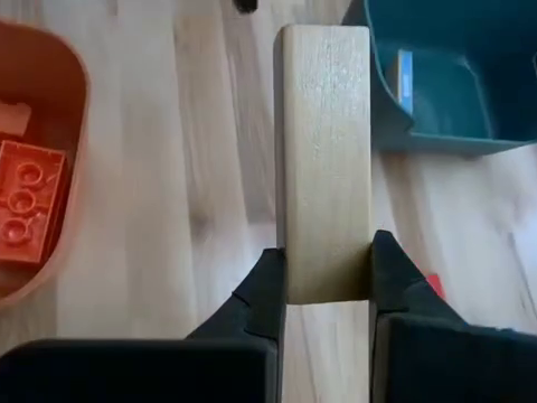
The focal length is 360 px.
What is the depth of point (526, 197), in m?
0.366
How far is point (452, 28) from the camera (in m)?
0.361
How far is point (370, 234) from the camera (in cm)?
10.3
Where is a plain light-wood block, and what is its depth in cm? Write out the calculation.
Pixel: (322, 55)
Opposite edges: (322, 27), (324, 301)
Size in pixels = sqrt((324 - 322)**2 + (301 - 27)**2) = 274 px
Actual size ~ 7.6 cm
Depth = focal length * actual size / size in pixels = 360 * 7.6 / 274 = 10.0 cm
